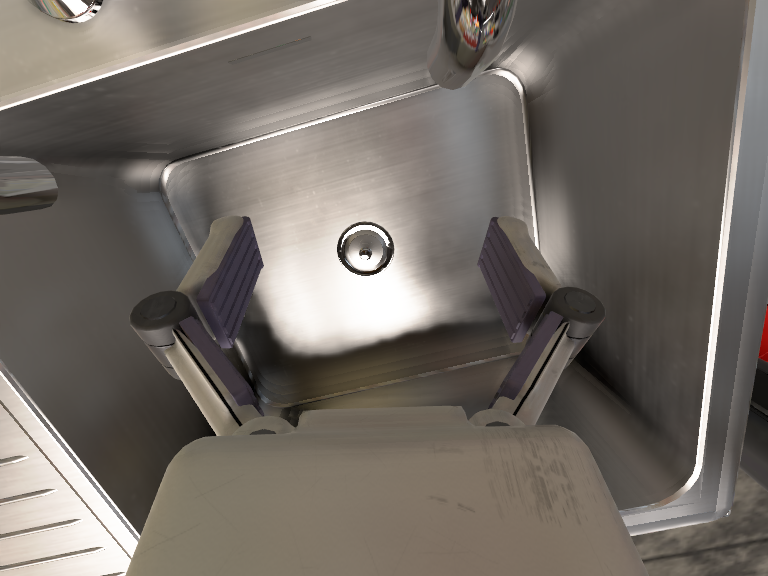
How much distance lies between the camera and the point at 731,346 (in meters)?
0.272

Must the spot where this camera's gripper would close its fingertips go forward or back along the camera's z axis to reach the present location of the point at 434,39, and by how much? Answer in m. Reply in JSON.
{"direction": "back", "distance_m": 0.028}

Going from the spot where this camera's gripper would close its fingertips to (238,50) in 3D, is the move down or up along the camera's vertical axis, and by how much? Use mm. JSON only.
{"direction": "up", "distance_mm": 134}

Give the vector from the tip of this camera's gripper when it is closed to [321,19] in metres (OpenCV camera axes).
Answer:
(-0.034, -0.146, 0.067)

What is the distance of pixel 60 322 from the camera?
318 mm

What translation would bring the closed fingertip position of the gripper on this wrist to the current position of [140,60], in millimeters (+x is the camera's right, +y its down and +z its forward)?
(-140, -117, 61)

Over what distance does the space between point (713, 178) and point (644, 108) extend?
0.084 metres

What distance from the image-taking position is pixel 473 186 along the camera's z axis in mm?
495

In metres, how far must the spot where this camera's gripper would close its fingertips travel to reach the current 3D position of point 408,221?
0.389

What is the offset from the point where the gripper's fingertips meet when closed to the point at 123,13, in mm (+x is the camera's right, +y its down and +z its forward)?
(-143, -137, 52)

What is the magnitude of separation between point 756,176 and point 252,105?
16.20 inches

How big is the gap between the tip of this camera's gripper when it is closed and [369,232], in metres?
0.383

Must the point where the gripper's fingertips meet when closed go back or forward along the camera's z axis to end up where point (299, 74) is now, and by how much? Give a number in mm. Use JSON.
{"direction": "forward", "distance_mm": 146}

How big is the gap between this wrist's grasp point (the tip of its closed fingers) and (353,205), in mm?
385

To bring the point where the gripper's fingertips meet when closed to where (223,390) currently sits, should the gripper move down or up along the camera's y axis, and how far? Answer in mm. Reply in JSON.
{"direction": "down", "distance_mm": 41}

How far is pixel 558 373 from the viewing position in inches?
3.49

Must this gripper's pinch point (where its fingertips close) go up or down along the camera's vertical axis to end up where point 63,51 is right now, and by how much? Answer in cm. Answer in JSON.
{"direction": "up", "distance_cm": 12.0}

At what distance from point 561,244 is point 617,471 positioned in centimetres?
28.5

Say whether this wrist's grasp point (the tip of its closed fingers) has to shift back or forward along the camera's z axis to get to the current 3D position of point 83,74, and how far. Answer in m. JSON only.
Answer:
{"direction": "forward", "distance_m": 0.062}

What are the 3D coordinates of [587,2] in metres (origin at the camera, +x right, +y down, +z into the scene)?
(0.171, -0.240, 0.277)
